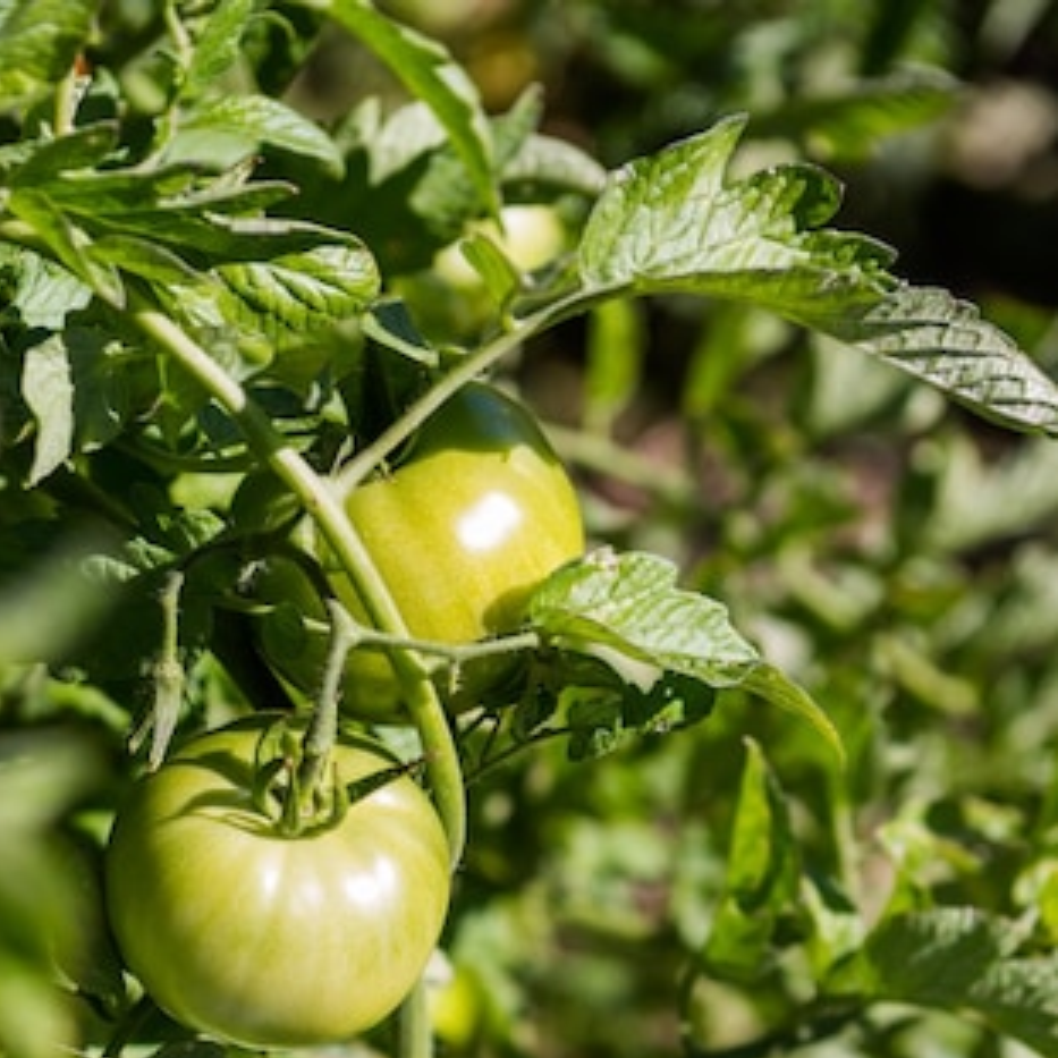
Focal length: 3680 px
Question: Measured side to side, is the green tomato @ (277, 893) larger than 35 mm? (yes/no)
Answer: yes

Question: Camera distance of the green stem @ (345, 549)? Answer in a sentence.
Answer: Relative to the camera, the green stem @ (345, 549) sits at a depth of 678 mm.

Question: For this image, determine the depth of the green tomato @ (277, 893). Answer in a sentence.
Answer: The green tomato @ (277, 893) appears at a camera distance of 671 mm.

